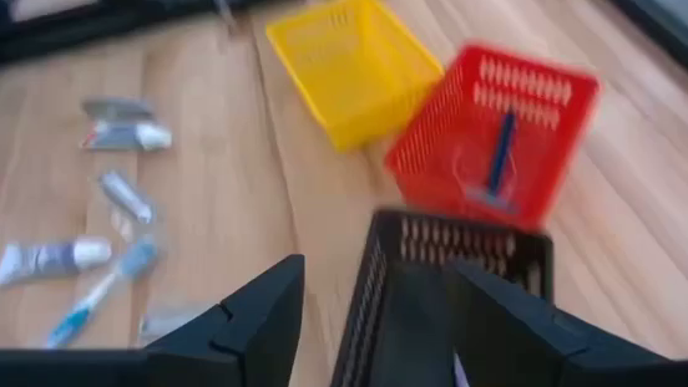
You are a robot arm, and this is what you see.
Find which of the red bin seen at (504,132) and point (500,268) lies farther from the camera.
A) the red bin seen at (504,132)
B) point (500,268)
A)
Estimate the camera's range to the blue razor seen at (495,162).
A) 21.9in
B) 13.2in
B)
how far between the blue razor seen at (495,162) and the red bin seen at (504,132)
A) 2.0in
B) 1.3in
B)
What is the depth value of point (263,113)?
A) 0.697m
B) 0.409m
B)
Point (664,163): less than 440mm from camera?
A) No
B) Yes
B)
